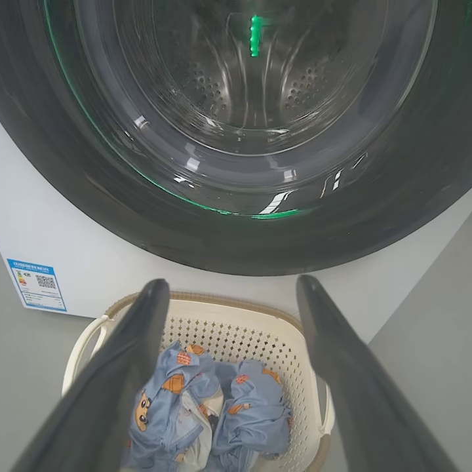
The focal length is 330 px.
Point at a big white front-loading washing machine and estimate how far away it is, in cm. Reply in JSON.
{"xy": [223, 145], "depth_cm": 37.3}
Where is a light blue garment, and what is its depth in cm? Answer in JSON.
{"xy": [252, 430], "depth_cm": 37.7}
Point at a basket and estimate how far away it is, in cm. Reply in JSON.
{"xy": [243, 330], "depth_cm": 48.3}
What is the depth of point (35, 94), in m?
0.28
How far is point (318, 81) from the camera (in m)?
0.33
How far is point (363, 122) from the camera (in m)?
0.33
